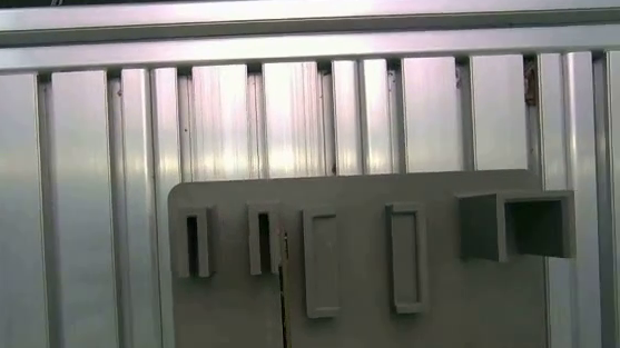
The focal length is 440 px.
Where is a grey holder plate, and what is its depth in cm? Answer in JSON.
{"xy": [390, 342], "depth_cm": 24.4}
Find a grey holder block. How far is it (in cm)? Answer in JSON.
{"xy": [503, 224], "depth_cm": 20.8}
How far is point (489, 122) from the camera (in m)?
0.251
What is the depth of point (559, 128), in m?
0.253
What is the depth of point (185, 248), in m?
0.222
